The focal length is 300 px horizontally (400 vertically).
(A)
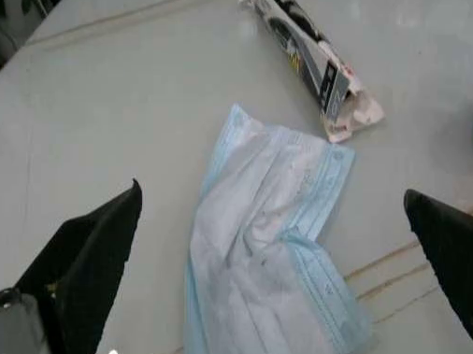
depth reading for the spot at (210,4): 376 millimetres
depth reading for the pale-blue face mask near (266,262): 171 millimetres
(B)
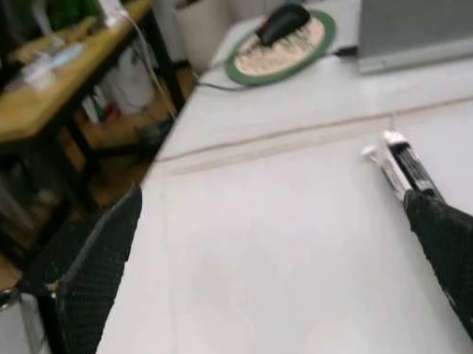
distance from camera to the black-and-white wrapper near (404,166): 278 millimetres
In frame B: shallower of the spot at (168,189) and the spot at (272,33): the spot at (168,189)
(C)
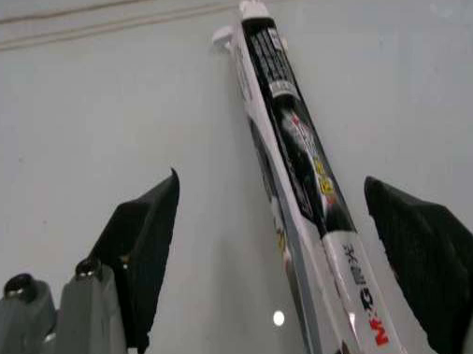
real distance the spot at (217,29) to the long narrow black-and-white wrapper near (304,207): 147 millimetres
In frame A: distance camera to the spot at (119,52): 358 millimetres
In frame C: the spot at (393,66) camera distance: 188 millimetres
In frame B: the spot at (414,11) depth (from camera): 452 millimetres
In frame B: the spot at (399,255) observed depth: 259 millimetres
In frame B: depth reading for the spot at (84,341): 77 millimetres
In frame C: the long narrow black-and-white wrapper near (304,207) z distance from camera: 127 millimetres
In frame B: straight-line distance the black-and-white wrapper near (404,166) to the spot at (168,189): 296 millimetres
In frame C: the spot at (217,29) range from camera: 233 millimetres
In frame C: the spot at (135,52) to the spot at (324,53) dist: 140 millimetres
